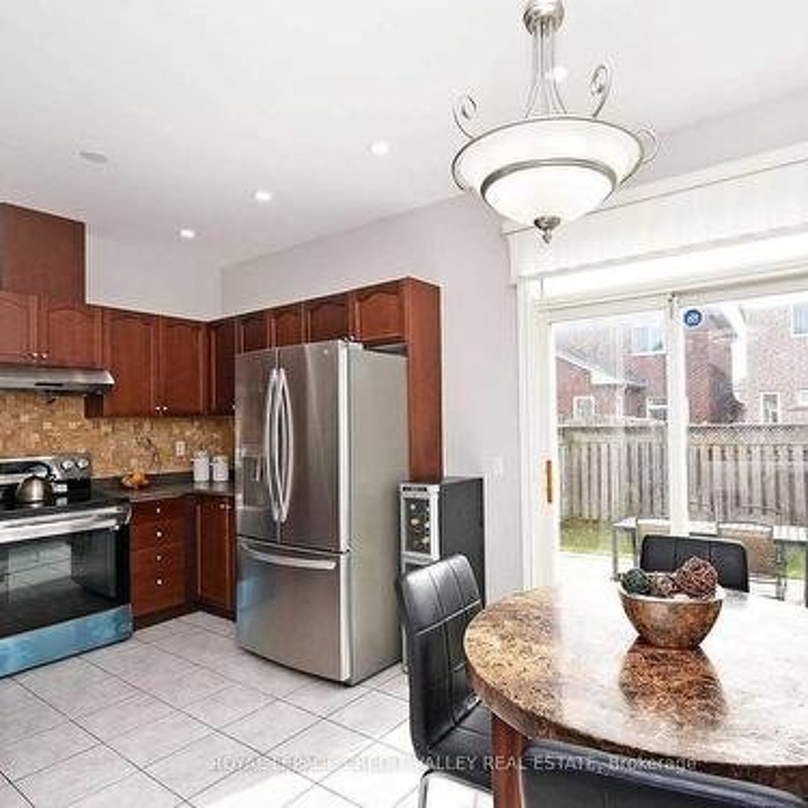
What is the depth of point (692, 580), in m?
1.457
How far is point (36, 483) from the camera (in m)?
3.498
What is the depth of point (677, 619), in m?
1.429
